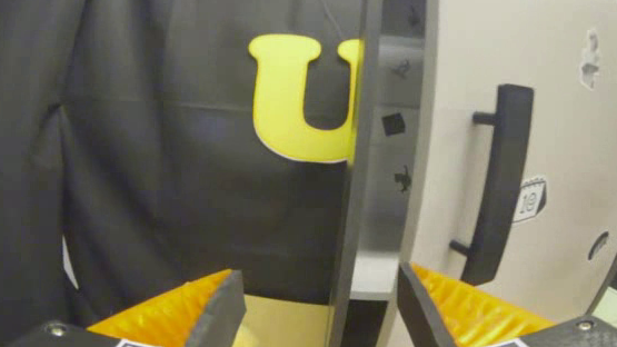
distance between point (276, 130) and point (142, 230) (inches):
19
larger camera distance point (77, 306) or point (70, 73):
point (77, 306)
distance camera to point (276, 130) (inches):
31
